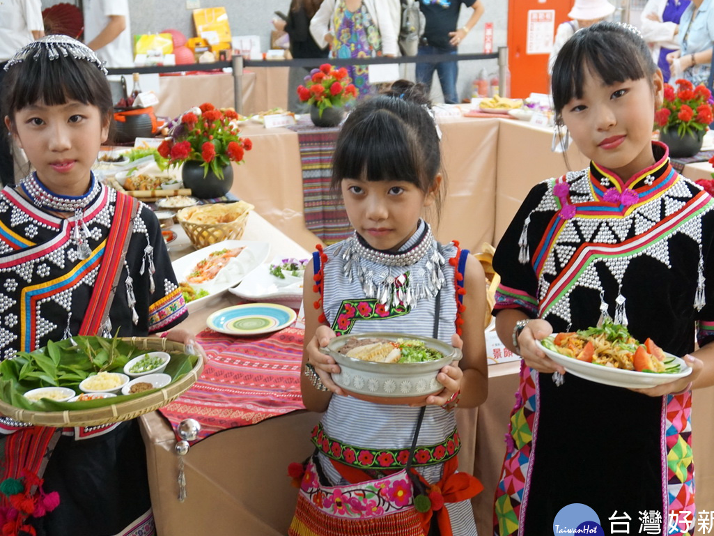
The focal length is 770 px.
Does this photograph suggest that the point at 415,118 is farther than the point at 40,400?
Yes

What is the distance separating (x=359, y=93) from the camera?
4.99 m

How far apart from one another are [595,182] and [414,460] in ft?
1.80

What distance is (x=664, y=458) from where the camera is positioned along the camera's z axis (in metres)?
1.26

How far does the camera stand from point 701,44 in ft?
15.3

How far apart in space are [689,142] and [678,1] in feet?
9.06

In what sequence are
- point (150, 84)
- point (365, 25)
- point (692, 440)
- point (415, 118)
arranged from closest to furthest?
point (415, 118) < point (692, 440) < point (365, 25) < point (150, 84)

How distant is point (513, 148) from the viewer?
14.8 feet

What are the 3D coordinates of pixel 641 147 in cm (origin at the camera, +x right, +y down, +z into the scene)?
(44, -19, 119)

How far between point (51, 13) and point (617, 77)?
21.1ft

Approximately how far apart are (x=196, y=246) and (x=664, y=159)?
161 cm

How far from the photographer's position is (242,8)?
816 cm

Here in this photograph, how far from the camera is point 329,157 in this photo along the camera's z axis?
13.8 feet

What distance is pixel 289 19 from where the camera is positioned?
19.0 ft

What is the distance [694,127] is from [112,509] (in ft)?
9.31

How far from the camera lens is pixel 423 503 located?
124cm

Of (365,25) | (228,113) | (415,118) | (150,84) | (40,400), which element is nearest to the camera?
(40,400)

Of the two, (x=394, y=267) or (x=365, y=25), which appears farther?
(x=365, y=25)

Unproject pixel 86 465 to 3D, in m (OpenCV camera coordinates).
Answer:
(-0.46, 0.34, 1.30)

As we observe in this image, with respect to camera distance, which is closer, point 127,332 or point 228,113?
point 127,332

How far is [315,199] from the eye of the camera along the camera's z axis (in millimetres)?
4451

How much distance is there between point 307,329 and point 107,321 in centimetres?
35

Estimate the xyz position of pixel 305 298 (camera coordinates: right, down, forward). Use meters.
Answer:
(-0.09, 0.05, 1.35)
